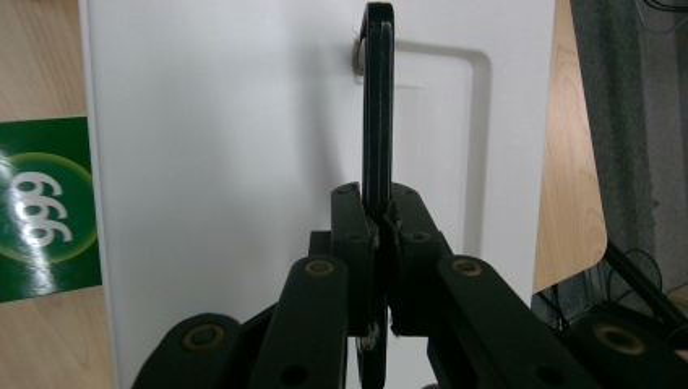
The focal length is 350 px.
Length of the straight line joining the spot at (399,281) and the spot at (641,232) (metres)?
1.522 metres

Distance of the black handle near (377,98) from the lens (metres)?
0.092 metres

Of the spot at (399,281) and the spot at (602,140), which sits deeper in the scene?
the spot at (602,140)

camera to the spot at (622,229) distance pls
Measure in metres.
1.180 metres

